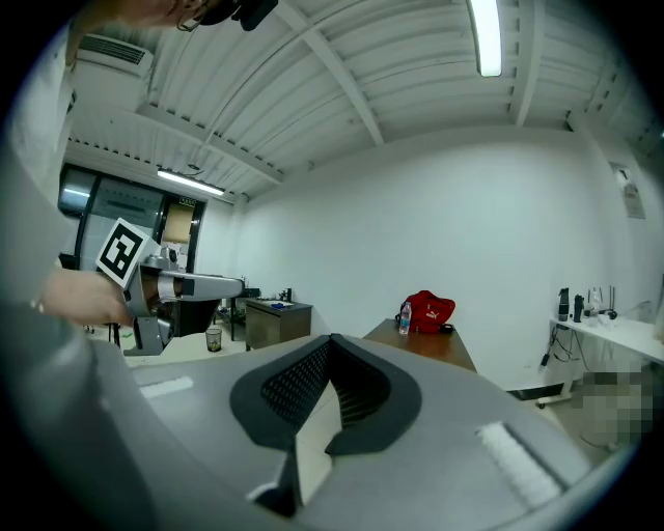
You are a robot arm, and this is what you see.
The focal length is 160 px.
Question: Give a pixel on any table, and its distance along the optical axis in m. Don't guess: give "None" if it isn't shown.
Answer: x=431, y=345, 0.7m

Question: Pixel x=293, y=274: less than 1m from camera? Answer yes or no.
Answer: No.

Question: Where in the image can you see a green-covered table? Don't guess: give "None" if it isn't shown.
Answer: None

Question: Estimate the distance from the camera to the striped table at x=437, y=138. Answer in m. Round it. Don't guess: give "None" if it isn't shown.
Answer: None

